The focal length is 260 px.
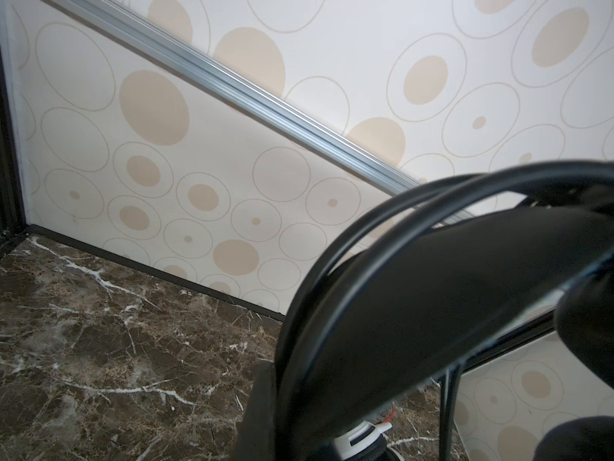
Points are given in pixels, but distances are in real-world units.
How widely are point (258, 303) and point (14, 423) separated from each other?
1.491 ft

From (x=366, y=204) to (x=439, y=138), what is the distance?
15.1cm

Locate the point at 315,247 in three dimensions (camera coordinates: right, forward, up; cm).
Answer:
(1.5, 57.3, -3.6)

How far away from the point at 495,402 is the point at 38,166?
118.3 cm

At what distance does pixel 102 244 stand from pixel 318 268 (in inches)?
24.69

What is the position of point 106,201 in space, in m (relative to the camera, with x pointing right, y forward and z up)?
(-0.394, 0.467, 0.054)

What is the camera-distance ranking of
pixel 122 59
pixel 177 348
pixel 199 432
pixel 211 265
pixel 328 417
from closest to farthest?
pixel 328 417 < pixel 122 59 < pixel 199 432 < pixel 177 348 < pixel 211 265

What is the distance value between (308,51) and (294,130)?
3.80 inches

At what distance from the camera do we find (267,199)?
19.30 inches

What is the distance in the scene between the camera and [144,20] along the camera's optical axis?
0.973 ft

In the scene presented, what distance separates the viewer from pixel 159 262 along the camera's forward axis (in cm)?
56.7

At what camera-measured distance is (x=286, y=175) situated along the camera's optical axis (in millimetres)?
463

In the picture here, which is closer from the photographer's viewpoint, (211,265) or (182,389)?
(182,389)

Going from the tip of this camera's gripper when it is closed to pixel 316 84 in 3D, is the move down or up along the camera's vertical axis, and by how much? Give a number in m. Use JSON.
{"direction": "up", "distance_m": 0.248}

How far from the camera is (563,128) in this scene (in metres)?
0.437

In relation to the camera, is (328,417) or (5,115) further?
(5,115)

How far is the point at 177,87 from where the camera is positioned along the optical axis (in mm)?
363

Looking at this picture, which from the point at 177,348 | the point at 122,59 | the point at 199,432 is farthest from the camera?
the point at 177,348

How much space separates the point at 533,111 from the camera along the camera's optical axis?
0.418m

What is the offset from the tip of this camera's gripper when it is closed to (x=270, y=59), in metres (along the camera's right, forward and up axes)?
(-0.041, 0.260, 0.273)

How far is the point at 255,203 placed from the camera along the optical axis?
19.49 inches

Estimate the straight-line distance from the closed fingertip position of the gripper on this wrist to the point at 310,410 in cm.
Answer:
3.2

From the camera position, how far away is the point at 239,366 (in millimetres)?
517

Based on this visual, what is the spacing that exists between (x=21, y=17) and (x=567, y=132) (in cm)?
79.4

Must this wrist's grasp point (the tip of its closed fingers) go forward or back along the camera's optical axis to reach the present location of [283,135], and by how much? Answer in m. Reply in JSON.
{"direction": "forward", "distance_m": 0.324}

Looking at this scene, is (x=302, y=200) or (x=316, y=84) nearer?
(x=316, y=84)

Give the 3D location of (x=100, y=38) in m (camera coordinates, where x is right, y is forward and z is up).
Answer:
(-0.279, 0.320, 0.242)
